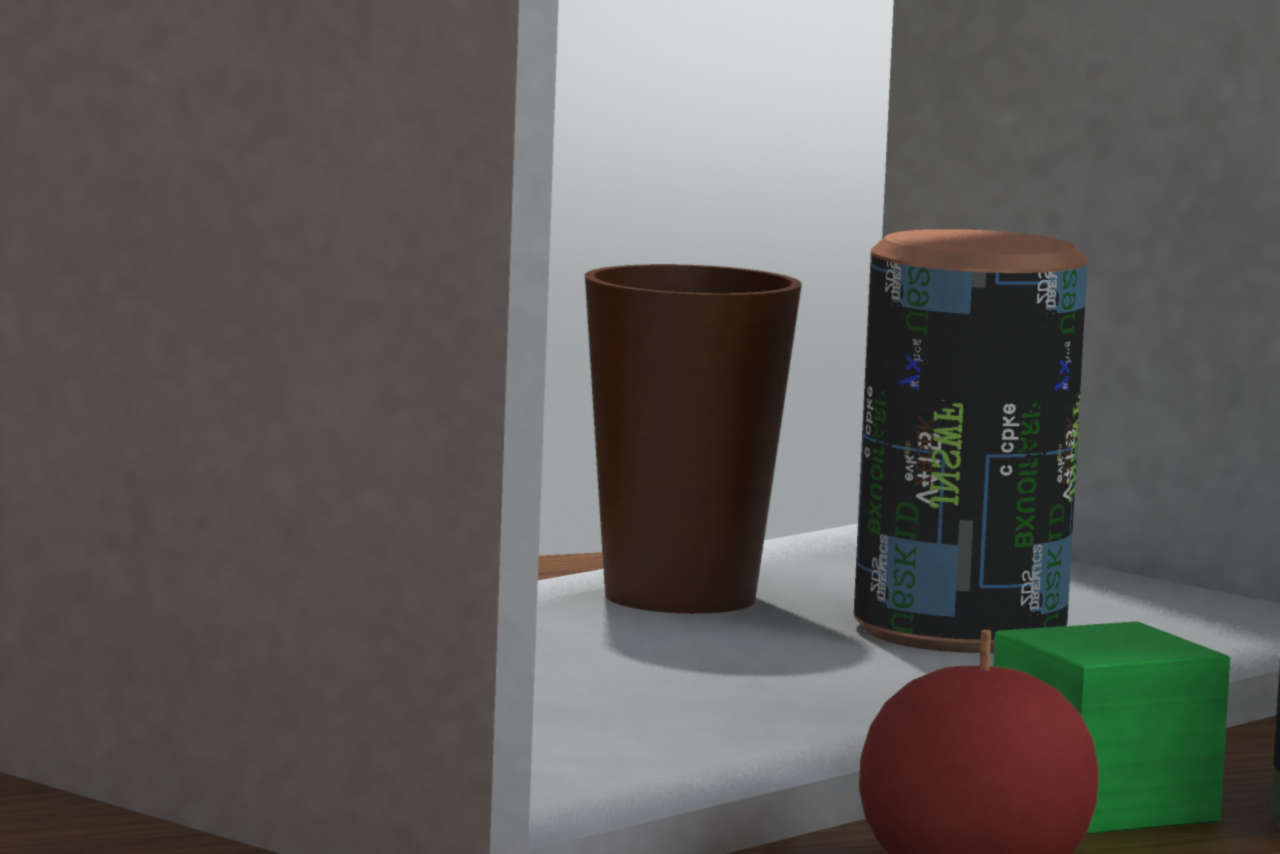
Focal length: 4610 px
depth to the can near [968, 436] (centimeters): 138
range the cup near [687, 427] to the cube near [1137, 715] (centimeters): 23
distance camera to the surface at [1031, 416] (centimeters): 139
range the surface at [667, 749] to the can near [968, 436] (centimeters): 17
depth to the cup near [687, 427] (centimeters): 142
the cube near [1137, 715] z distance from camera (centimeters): 124
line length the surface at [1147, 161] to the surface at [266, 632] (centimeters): 44
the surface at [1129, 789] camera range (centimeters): 125
